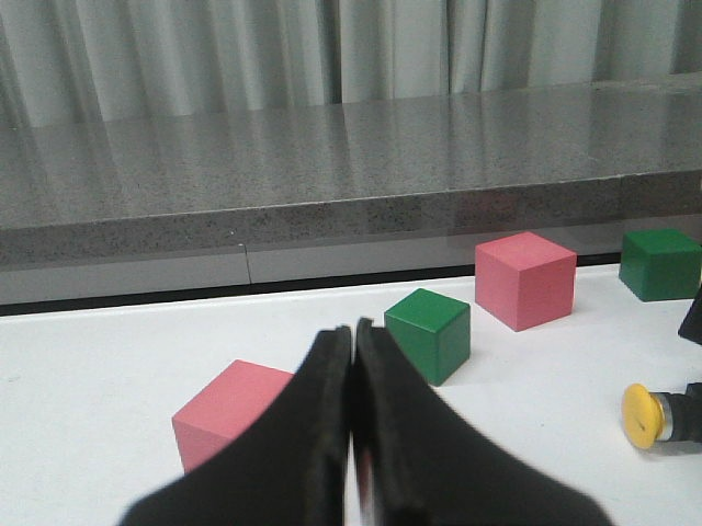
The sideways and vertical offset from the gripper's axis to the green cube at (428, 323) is 0.060 meters to the right and 0.123 meters down.
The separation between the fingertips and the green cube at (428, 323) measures 0.284 meters.
